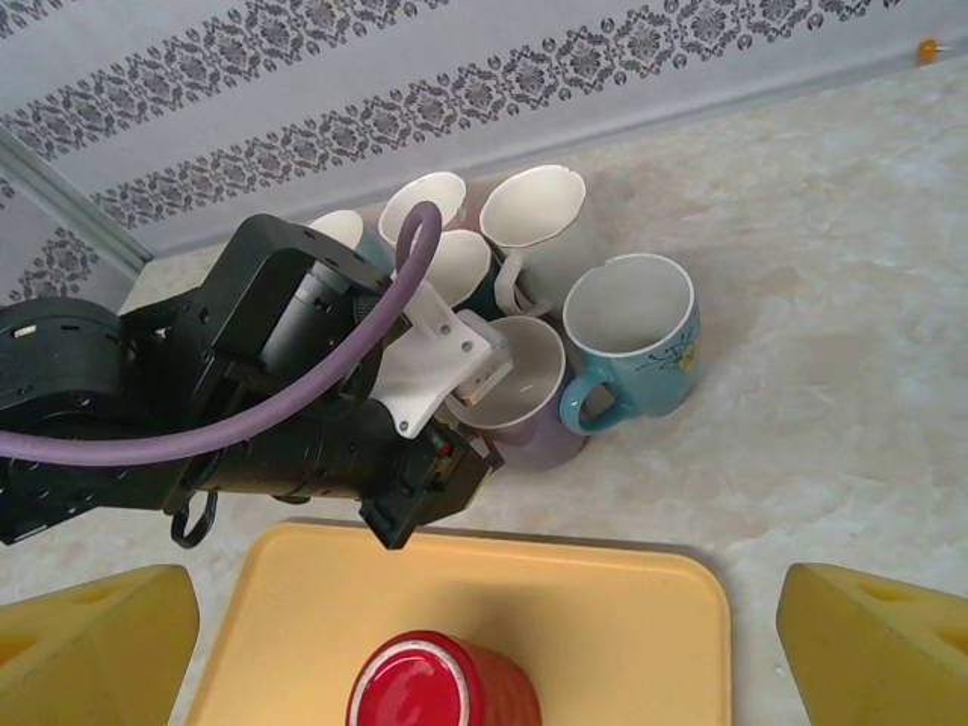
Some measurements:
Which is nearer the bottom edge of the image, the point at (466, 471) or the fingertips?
The fingertips.

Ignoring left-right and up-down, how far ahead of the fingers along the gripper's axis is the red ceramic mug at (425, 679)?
14.2 cm.

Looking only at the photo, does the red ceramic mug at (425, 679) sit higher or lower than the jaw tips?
Lower.

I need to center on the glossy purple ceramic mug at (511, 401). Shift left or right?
Right.

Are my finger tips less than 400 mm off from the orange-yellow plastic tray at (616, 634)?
Yes.

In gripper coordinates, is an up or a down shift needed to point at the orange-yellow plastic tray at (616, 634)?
Down.

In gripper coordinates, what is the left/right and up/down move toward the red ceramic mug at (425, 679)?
3.1 cm left, then 21.1 cm down.

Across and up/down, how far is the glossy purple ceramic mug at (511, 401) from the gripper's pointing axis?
2.0 cm right, then 13.4 cm down.

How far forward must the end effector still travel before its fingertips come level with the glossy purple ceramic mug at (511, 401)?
30.5 cm.

